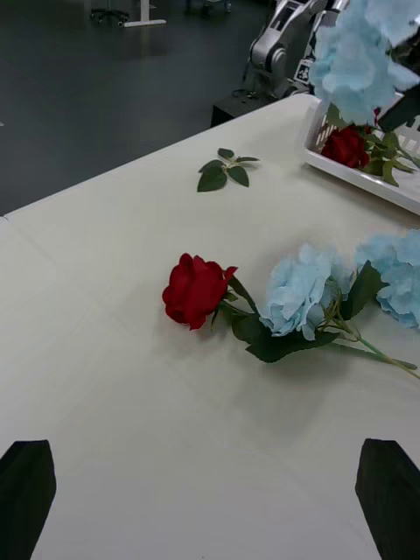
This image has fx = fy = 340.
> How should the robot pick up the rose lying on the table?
It should grip the rose gently, by its stem if it can reach it, so the petals aren't crushed.
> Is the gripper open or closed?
The gripper is open, with its two dark fingers spread wide apart.
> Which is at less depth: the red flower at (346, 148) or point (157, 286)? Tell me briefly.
Of point (157, 286) and the red flower at (346, 148), the one nearer the lens is point (157, 286).
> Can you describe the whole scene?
Red and light blue flowers with green leaves lie on a white table, and a small sprig of leaves sits apart from them. A white basket at the upper right holds another red flower, with more blue petals in front of it. Part of a robot arm and a dark grey floor can be seen in the background.
